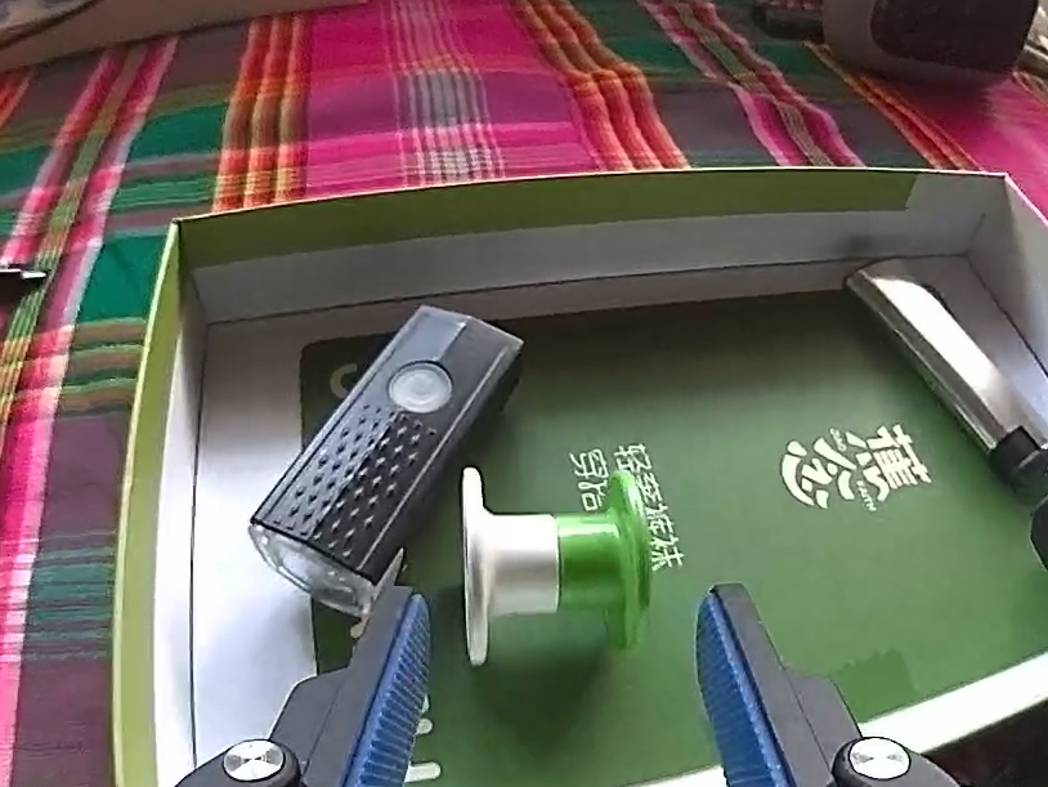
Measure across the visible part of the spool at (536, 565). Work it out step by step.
Actual size ≈ 3.1 cm
Edge pixels: (463, 567), (651, 562)
Size in the image = sqrt((651 - 463)^2 + (567 - 562)^2) = 188 px
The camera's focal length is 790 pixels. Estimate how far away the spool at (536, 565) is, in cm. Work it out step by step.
Depth = focal length * actual size / size in the image = 790 * 3.1 / 188 = 13.0 cm
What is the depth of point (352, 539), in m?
0.133
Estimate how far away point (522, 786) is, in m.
0.129
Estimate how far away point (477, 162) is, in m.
0.252
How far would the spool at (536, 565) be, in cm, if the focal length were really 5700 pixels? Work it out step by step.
Depth = focal length * actual size / size in the image = 5700 * 3.1 / 188 = 94.0 cm
